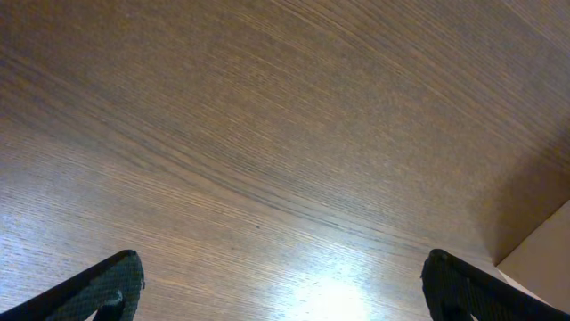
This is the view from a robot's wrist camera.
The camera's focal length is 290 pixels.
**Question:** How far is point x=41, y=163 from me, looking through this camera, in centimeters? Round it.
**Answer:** Point x=41, y=163 sits about 23 cm away.

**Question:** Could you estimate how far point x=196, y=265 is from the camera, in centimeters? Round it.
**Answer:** Depth: 28 cm.

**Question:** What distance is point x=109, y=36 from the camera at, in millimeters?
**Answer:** About 215 mm.

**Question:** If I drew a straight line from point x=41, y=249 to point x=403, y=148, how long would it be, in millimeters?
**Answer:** Looks like 343 mm.

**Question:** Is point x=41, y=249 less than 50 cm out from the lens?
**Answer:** yep

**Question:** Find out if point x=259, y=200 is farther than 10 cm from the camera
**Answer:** yep

